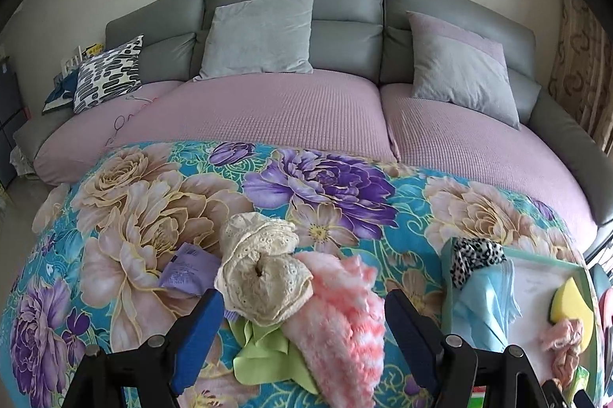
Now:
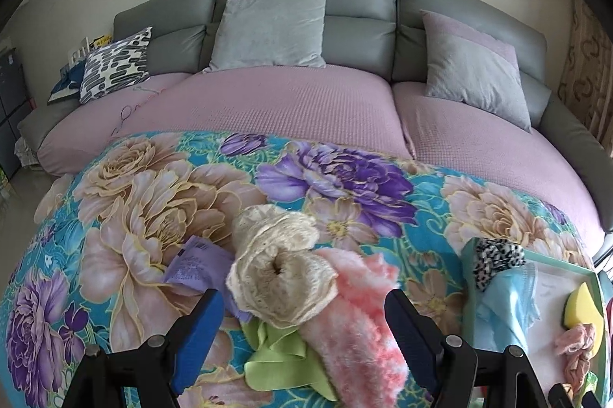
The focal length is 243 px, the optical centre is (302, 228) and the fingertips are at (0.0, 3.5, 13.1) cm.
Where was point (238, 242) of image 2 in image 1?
[224, 248]
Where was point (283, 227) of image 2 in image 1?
[264, 233]
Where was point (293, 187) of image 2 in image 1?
[278, 194]
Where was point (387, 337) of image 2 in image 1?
[360, 333]
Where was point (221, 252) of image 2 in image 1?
[210, 257]
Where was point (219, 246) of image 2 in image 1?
[208, 252]
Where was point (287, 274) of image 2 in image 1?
[267, 276]
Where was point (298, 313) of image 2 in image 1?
[277, 312]
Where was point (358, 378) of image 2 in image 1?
[336, 372]
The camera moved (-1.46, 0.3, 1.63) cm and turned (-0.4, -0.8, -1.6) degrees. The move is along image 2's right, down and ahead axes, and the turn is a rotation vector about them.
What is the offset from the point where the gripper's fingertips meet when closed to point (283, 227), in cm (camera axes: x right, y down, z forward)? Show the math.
In image 1: (264, 233)
Lens distortion: small
Without the rotation = (264, 233) rotated by (0.4, 0.8, 1.6) degrees = (267, 230)
Disparity in x = 267 - 283 = -16 px
Pixels from centre = 267 - 302 = -35 px
Depth = (focal length * move right - pixels from centre * move ahead) / disparity = (243 * (-1.46) - (-35) * 1.63) / (-16) = (-354.78 - (-57.05)) / (-16) = -297.73 / (-16) = 18.6 cm
Right of the camera = (x - centre x) * depth / focal length = (283 - 302) * 18.6 / 243 = -1.5 cm
Down from the camera = (y - centre y) * depth / focal length = (227 - 228) * 18.6 / 243 = -0.1 cm
Offset = (right, down, depth) - fingertips = (-1.5, -0.1, 18.6) - (0.0, 3.5, 13.1) = (-1.5, -3.6, 5.5) cm
If I closed now, would that point be between the fingertips? no
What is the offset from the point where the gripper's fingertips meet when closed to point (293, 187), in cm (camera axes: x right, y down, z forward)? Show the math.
In image 1: (278, 194)
Lens distortion: small
Without the rotation = (278, 194) rotated by (0.4, 0.8, 1.6) degrees = (282, 192)
Disparity in x = 282 - 293 = -11 px
Pixels from centre = 282 - 302 = -20 px
Depth = (focal length * move right - pixels from centre * move ahead) / disparity = (243 * (-1.46) - (-20) * 1.63) / (-11) = (-354.78 - (-32.6)) / (-11) = -322.18 / (-11) = 29.3 cm
Right of the camera = (x - centre x) * depth / focal length = (293 - 302) * 29.3 / 243 = -1.1 cm
Down from the camera = (y - centre y) * depth / focal length = (187 - 228) * 29.3 / 243 = -4.9 cm
Offset = (right, down, depth) - fingertips = (-1.1, -4.9, 29.3) - (0.0, 3.5, 13.1) = (-1.1, -8.4, 16.2) cm
If I closed now, would that point be between the fingertips? no
